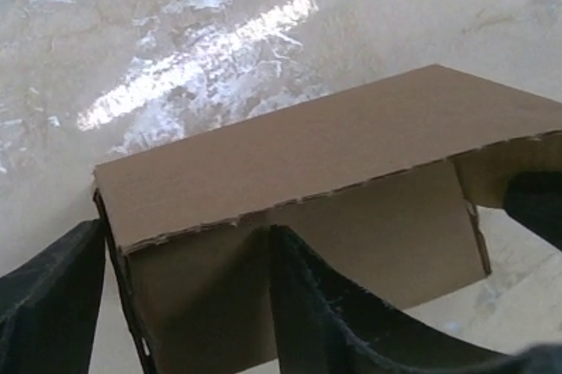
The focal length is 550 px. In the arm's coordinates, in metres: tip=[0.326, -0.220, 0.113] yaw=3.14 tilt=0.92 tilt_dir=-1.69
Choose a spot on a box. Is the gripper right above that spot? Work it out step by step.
Box: pixel (380, 169)
Spot straight below the gripper: (185, 235)
Offset right in the picture ≈ 0.037 m
Offset up in the picture ≈ 0.017 m
Picture right, in the arm's axes = (cos(yaw), sin(yaw)) = (cos(3.14), sin(3.14)) = (-1.000, 0.002)
Picture up, in the arm's axes = (-sin(yaw), cos(yaw)) = (-0.002, -1.000)
Move = offset right × picture right + offset up × picture up = 0.037 × (-1.000, 0.002) + 0.017 × (-0.002, -1.000) = (-0.037, -0.017) m
Target = tip + move = (0.326, -0.220) + (-0.037, -0.017) = (0.289, -0.237) m
Length of the move = √((-0.037)² + (-0.017)²) = 0.041 m
Lined up (within 0.02 m)? 0.041 ≥ 0.02, so no
